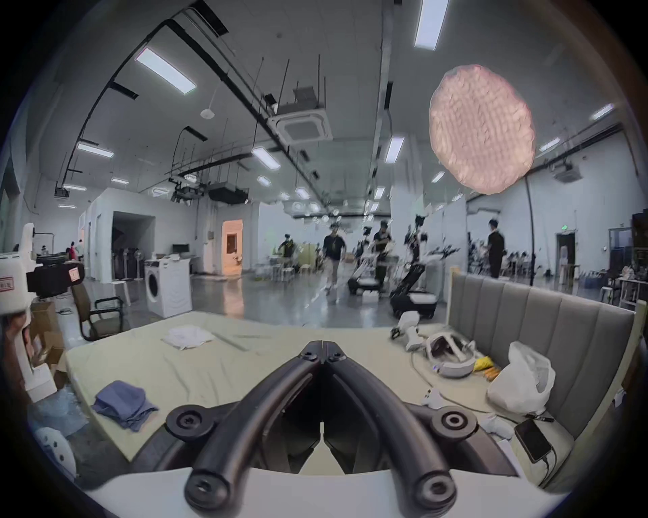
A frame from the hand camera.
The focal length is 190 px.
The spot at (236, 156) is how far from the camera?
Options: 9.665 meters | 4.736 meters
4.736 meters

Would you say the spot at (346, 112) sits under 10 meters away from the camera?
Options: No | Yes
Yes

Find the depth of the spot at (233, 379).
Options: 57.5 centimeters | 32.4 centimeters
57.5 centimeters

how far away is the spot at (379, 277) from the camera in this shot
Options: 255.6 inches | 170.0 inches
170.0 inches

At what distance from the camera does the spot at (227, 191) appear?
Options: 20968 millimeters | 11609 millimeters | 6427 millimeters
6427 millimeters

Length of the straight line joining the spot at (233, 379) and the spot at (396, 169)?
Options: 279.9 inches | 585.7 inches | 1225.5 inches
279.9 inches

